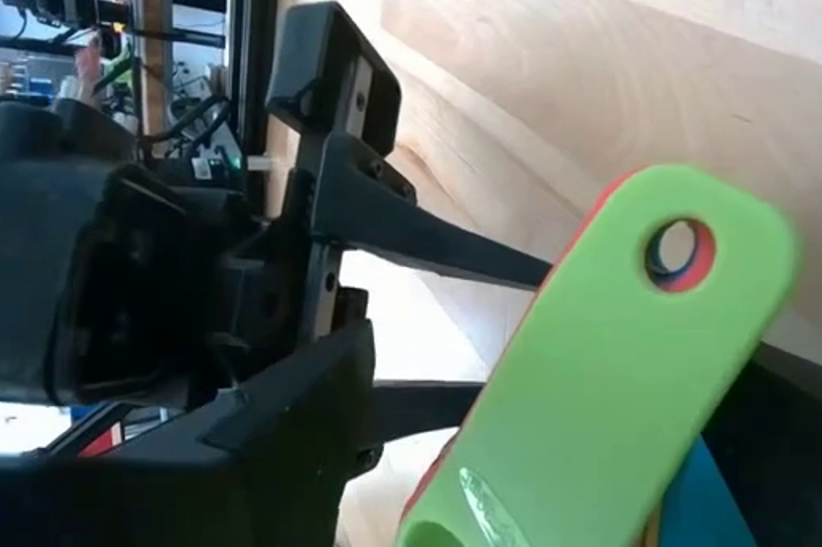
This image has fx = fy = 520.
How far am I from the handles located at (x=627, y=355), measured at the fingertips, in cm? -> About 4.1 centimetres
